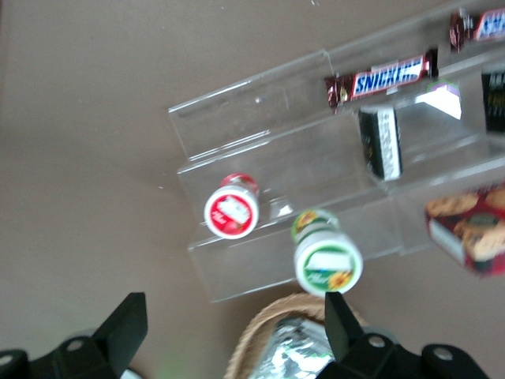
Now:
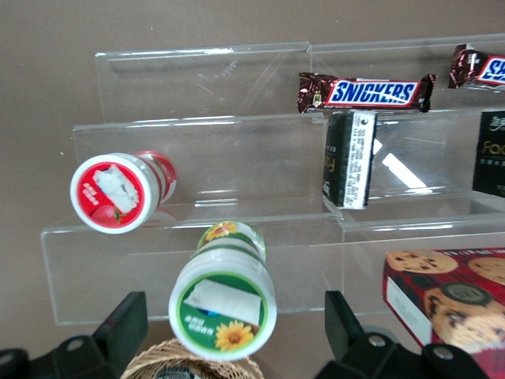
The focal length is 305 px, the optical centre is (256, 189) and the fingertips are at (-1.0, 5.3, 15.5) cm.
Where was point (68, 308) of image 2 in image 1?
[217, 291]
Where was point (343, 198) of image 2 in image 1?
[383, 174]
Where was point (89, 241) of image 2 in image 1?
[222, 246]
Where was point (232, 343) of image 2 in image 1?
[338, 284]
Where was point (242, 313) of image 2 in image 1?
[340, 266]
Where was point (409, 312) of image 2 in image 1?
[446, 242]
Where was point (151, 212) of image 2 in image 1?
[258, 218]
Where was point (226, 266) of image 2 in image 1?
[323, 243]
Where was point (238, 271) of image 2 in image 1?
[331, 244]
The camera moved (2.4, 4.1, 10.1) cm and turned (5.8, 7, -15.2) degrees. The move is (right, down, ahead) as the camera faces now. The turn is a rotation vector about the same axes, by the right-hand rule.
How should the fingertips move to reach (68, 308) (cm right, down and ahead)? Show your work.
In image 1: (217, 291)
Lens distortion: small
Without the rotation = (217, 291) rotated by (-5.8, -7, 15.2) degrees = (145, 310)
Shift in x = 145 - 68 = 77 px
Pixels from centre = 145 - 256 = -111 px
Depth = (focal length * move right - pixels from centre * move ahead) / shift = (305 * 2.4 - (-111) * 10.1) / 77 = (732 - (-1121.1)) / 77 = 1853.1 / 77 = 24.1 cm
Right of the camera ~ -15.1 cm
Down from the camera ~ 9.4 cm
Offset = (right, down, depth) - fingertips = (-15.1, 9.4, 24.1) - (-1.0, 5.3, 15.5) = (-14.1, 4.1, 8.6) cm
Would the fingertips close on that exact spot? no
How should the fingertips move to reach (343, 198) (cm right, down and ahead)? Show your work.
In image 1: (383, 174)
Lens distortion: small
Without the rotation = (383, 174) rotated by (-5.8, -7, 15.2) degrees = (338, 232)
Shift in y = 232 - 198 = 34 px
Pixels from centre = 232 - 189 = 43 px
Depth = (focal length * move down - pixels from centre * move ahead) / shift = (305 * 4.1 - 43 * 10.1) / 34 = (1250.5 - 434.3) / 34 = 816.2 / 34 = 24.0 cm
Right of the camera = (x - centre x) * depth / focal length = (343 - 256) * 24.0 / 305 = 6.8 cm
Down from the camera = (y - centre y) * depth / focal length = (198 - 189) * 24.0 / 305 = 0.7 cm
Offset = (right, down, depth) - fingertips = (6.8, 0.7, 24.0) - (-1.0, 5.3, 15.5) = (7.8, -4.6, 8.5) cm
Would the fingertips close on that exact spot? no
